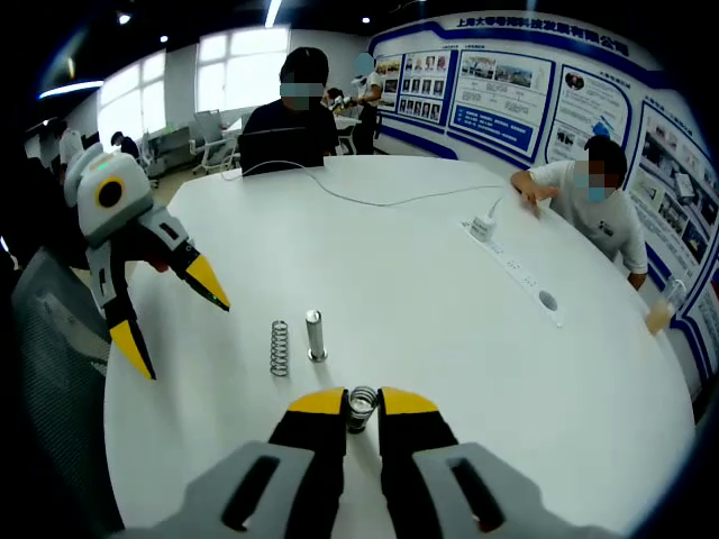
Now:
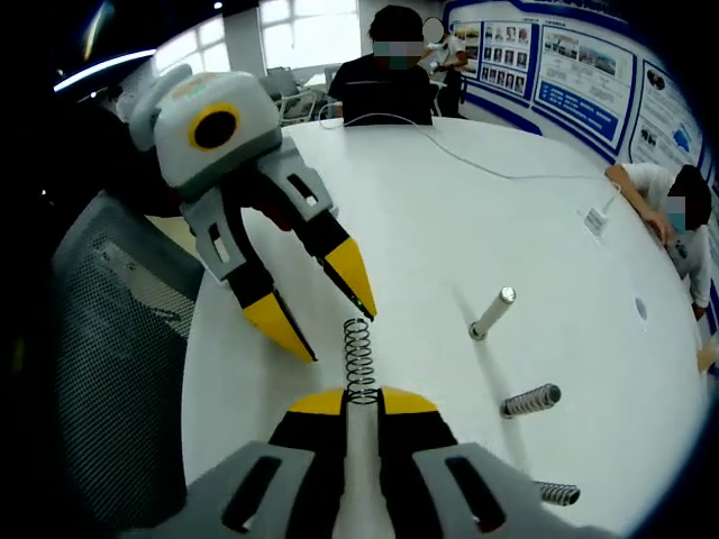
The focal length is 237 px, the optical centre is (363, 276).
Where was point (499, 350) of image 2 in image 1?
[341, 370]
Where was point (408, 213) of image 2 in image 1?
[270, 256]
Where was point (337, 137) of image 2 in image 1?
[236, 187]
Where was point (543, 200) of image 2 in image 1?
[420, 220]
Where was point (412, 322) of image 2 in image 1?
[258, 350]
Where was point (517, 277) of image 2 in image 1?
[369, 300]
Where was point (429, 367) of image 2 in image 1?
[271, 388]
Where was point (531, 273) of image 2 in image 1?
[388, 293]
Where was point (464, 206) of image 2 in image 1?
[326, 240]
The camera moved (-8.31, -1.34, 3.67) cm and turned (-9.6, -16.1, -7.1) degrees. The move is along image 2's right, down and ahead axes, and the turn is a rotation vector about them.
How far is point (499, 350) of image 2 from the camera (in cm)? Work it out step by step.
Same point in image 1: (341, 370)
Lens distortion: too large to triangulate
Depth by eye: about 16.6 cm
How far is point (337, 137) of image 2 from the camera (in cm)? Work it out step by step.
Same point in image 1: (236, 187)
Lens distortion: too large to triangulate
Depth by eye: about 44.6 cm
